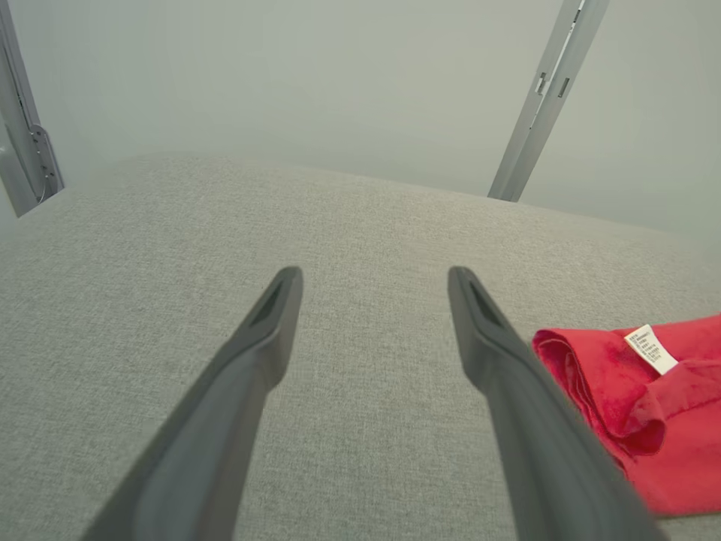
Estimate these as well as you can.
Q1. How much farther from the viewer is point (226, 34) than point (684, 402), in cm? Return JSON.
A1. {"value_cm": 39}

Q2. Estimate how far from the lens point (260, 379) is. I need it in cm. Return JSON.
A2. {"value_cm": 8}

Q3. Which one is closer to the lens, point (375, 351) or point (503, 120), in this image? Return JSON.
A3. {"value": "point (375, 351)"}

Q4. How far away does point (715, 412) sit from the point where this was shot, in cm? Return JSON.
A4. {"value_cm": 23}

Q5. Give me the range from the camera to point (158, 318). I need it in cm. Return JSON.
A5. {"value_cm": 24}

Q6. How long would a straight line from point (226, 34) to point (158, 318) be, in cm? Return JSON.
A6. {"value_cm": 59}

